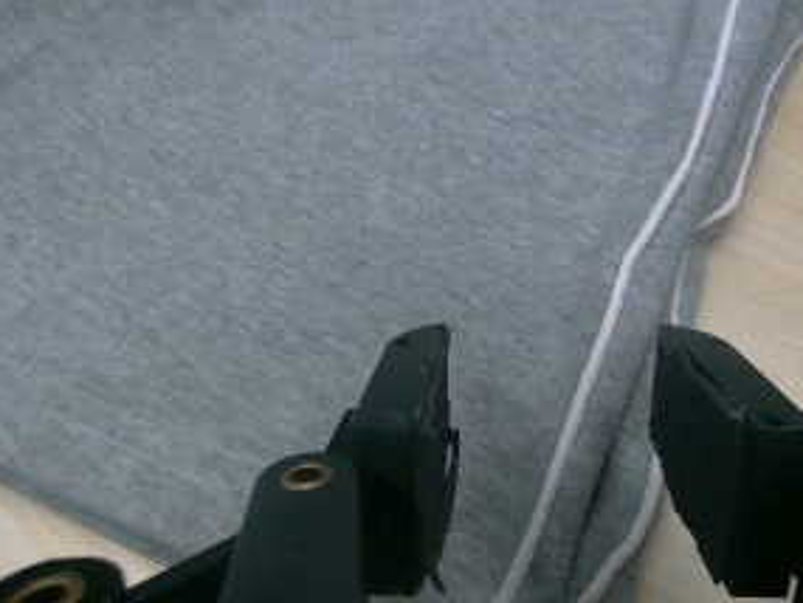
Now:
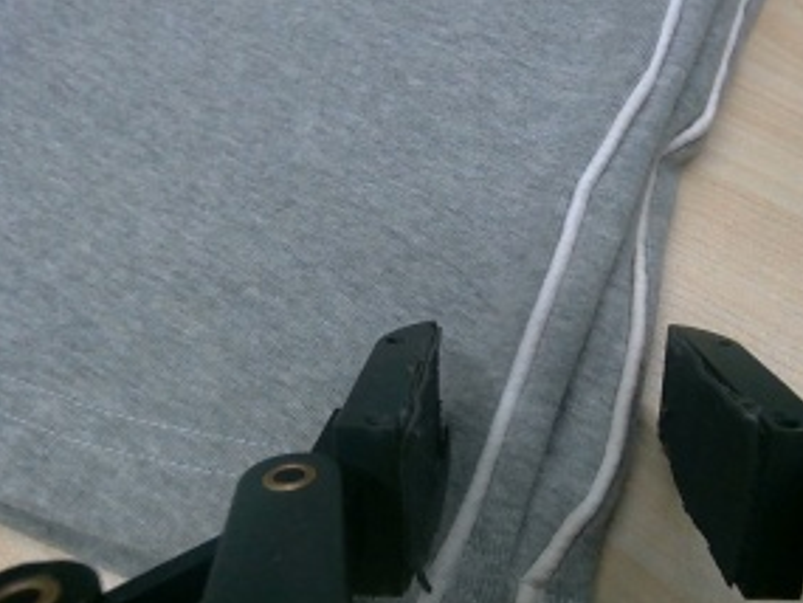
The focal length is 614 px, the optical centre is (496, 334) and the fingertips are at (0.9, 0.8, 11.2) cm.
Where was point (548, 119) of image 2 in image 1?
[592, 196]
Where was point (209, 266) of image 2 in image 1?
[292, 317]
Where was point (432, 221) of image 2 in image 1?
[489, 283]
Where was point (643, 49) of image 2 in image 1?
[681, 140]
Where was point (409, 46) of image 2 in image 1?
[469, 125]
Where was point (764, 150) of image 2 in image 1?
[785, 228]
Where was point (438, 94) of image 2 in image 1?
[495, 170]
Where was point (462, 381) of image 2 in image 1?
[516, 424]
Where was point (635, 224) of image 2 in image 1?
[671, 295]
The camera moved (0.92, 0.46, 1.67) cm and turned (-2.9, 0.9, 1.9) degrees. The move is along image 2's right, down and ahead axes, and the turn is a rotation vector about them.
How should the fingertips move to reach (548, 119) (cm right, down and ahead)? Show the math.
In image 1: (592, 196)
Lens distortion: small
With the camera's turn undone = (592, 196) rotated by (2.9, -0.9, -1.9) degrees = (578, 160)
Disparity in y = 160 − 119 = 41 px
Pixels from centre = 160 − 334 = -174 px
Depth = (focal length × move down − pixels from centre × move ahead) ÷ disparity = (614 × 0.46 − (-174) × 1.67) ÷ 41 = (282.44 − (-290.58)) ÷ 41 = 573.02 ÷ 41 = 14.0 cm
Right of the camera = (x − centre x) × depth ÷ focal length = (548 − 496) × 14.0 ÷ 614 = 1.2 cm
Down from the camera = (y − centre y) × depth ÷ focal length = (119 − 334) × 14.0 ÷ 614 = -4.9 cm
From the fingertips = (right, down, depth) − fingertips = (1.2, -4.9, 14.0) − (0.9, 0.8, 11.2) = (0.3, -5.7, 2.8) cm
Is that point where the fingertips would close? no
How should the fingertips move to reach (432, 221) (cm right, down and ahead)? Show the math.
In image 1: (489, 283)
Lens distortion: small
With the camera's turn undone = (489, 283) rotated by (2.9, -0.9, -1.9) degrees = (477, 252)
Disparity in x = 477 − 432 = 45 px
Pixels from centre = 477 − 496 = -19 px
Depth = (focal length × move right − pixels from centre × move ahead) ÷ disparity = (614 × 0.92 − (-19) × 1.67) ÷ 45 = (564.88 − (-31.73)) ÷ 45 = 596.61 ÷ 45 = 13.3 cm
Right of the camera = (x − centre x) × depth ÷ focal length = (432 − 496) × 13.3 ÷ 614 = -1.4 cm
Down from the camera = (y − centre y) × depth ÷ focal length = (221 − 334) × 13.3 ÷ 614 = -2.4 cm
From the fingertips = (right, down, depth) − fingertips = (-1.4, -2.4, 13.3) − (0.9, 0.8, 11.2) = (-2.3, -3.2, 2.1) cm
Is that point where the fingertips would close? no
